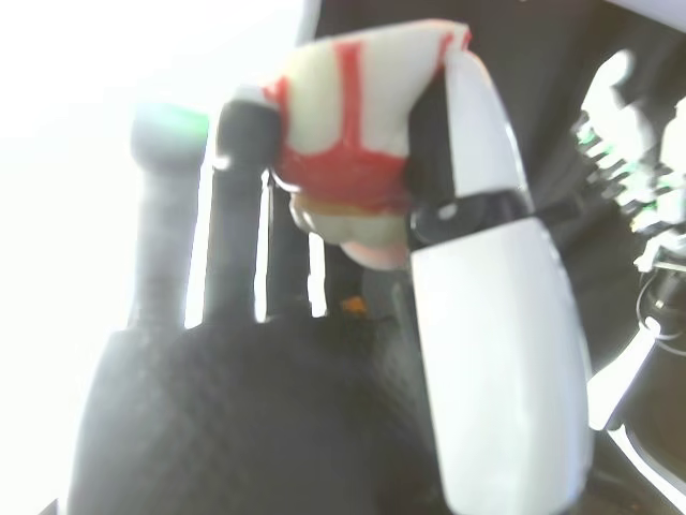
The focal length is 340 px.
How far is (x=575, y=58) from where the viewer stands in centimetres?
52.8

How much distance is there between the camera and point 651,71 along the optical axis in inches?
19.51

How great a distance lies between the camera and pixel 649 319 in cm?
48.3

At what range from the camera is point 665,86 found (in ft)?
1.625
